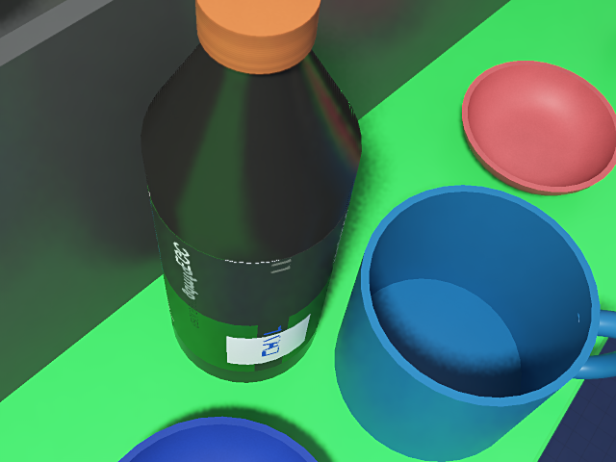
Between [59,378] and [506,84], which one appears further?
[506,84]

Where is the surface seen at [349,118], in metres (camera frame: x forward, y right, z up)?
(0.228, 0.012, 0.033)

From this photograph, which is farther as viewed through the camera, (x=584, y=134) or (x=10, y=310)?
(x=584, y=134)

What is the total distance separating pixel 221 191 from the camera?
211mm

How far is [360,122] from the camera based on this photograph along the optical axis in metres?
0.409

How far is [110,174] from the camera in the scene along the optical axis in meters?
0.266

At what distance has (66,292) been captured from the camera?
300 millimetres

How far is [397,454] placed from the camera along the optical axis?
12.81 inches

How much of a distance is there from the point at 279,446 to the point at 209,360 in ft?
0.151

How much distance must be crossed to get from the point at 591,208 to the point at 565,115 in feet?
0.180

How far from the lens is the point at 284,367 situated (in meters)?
0.332

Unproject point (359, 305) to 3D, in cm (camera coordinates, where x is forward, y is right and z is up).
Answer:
(27.6, 1.8, -2.7)

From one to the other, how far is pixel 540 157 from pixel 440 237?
0.109m

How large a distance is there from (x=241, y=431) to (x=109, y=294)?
82 millimetres

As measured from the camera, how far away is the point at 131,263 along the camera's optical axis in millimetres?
325

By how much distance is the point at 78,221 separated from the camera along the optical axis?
27.2cm

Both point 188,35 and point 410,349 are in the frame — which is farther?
point 410,349
